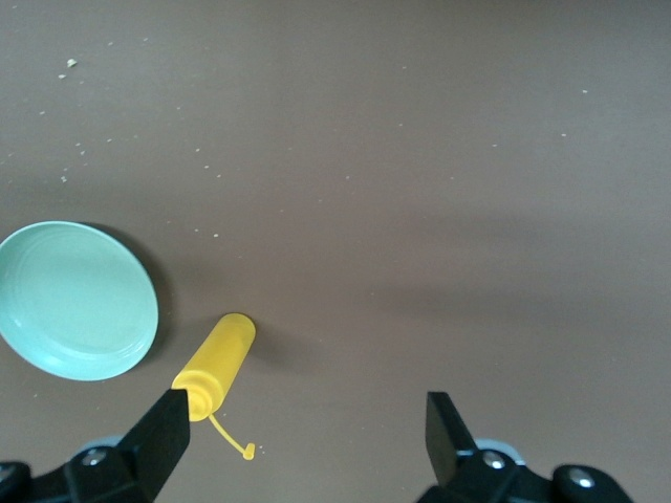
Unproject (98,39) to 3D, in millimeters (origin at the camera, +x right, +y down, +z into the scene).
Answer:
(-246, -220, 412)

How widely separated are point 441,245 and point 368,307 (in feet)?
0.364

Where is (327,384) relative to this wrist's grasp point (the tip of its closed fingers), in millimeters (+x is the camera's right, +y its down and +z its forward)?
(-3, 104, 344)

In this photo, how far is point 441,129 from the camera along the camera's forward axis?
425mm

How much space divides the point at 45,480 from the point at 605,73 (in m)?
0.519

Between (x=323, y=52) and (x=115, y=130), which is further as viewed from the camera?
(x=115, y=130)

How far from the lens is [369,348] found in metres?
0.493

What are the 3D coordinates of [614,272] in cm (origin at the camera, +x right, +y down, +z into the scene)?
(31.7, 2.3, 46.1)

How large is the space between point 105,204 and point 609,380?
637mm

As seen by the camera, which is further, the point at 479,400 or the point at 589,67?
the point at 479,400

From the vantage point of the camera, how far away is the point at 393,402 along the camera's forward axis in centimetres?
51.2

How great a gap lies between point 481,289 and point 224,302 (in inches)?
11.91

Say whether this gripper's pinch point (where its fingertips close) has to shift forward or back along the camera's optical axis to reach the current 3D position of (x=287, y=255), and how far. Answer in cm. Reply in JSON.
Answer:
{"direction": "forward", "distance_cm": 30.2}

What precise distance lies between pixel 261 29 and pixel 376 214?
22.2 cm

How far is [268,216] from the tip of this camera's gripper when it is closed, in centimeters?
31.5

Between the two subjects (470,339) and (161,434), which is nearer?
(161,434)

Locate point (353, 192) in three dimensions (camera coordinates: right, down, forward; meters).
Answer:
(0.017, -0.067, 0.445)

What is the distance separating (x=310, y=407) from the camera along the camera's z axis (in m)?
0.518

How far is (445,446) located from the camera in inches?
4.77

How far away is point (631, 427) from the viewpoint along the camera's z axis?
513 mm

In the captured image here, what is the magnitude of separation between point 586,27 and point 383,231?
11.18 inches

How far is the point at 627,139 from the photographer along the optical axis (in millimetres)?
422

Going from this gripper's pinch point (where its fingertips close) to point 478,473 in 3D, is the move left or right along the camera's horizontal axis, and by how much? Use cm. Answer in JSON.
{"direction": "right", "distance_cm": 4.5}

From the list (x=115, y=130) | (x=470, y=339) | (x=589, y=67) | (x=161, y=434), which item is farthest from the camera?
(x=470, y=339)

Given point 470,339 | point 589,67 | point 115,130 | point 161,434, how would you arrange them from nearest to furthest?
point 161,434 → point 589,67 → point 115,130 → point 470,339

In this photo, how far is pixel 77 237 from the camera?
456 millimetres

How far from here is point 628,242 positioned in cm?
45.1
